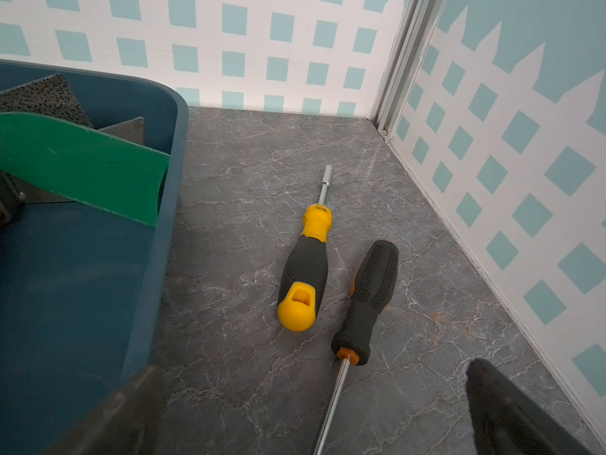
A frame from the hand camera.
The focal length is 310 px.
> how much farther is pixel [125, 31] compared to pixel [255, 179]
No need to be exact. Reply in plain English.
Approximately 5 centimetres.
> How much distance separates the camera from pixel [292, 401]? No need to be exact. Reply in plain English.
19 centimetres, roughly.
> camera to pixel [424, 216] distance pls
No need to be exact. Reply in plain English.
About 33 centimetres.
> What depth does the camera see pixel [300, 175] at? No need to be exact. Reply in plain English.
I'd estimate 34 centimetres.
